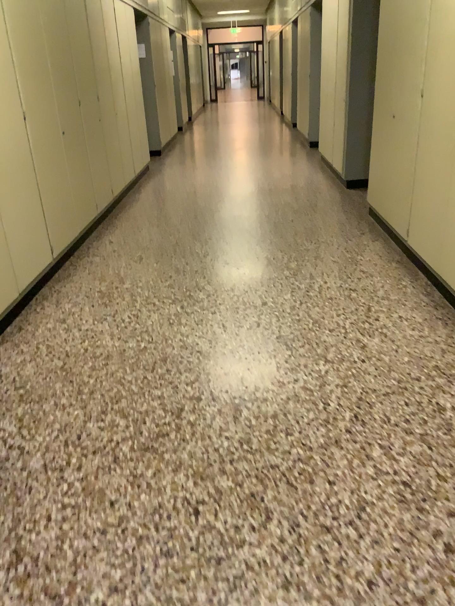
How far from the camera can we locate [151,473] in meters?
1.87

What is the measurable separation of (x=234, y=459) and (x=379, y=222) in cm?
309

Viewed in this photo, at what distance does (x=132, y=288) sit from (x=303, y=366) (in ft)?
4.80

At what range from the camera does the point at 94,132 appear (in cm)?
482

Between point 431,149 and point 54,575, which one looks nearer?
point 54,575

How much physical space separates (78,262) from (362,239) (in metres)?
2.32

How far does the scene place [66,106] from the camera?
4109 millimetres

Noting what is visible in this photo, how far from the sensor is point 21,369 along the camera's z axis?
260cm

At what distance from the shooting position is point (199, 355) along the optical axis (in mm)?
2631

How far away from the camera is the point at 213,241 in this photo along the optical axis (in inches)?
169

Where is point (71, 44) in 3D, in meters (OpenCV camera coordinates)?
(-1.33, -2.16, 4.33)

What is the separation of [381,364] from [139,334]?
51.9 inches

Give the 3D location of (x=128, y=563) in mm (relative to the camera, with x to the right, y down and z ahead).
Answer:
(-299, 812, 1535)

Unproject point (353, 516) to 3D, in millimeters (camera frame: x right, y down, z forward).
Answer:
(414, 720, 1653)

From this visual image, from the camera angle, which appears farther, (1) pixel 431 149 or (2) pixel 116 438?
(1) pixel 431 149

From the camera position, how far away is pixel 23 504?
1.77 m

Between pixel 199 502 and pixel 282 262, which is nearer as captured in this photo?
pixel 199 502

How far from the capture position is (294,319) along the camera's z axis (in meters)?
2.93

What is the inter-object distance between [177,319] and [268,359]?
0.69 m

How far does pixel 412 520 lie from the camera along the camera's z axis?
163cm

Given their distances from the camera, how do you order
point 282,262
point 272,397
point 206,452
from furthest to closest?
point 282,262
point 272,397
point 206,452

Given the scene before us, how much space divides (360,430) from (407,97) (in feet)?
8.17

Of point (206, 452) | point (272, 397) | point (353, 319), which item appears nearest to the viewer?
point (206, 452)
